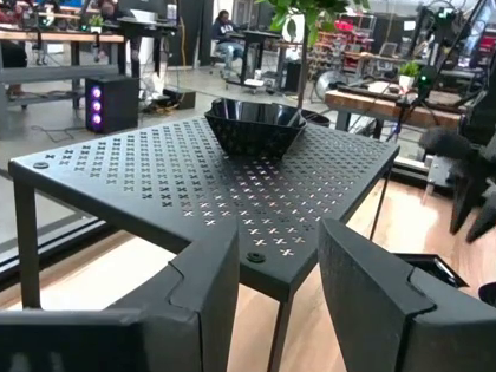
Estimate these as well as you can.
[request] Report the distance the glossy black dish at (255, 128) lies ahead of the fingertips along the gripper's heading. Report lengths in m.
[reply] Roughly 0.236 meters
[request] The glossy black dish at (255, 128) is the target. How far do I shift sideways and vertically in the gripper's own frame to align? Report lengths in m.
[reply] Left: 0.008 meters, down: 0.025 meters
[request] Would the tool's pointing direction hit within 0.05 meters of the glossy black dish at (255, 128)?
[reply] Yep
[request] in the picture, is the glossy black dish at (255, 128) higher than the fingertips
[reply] Yep
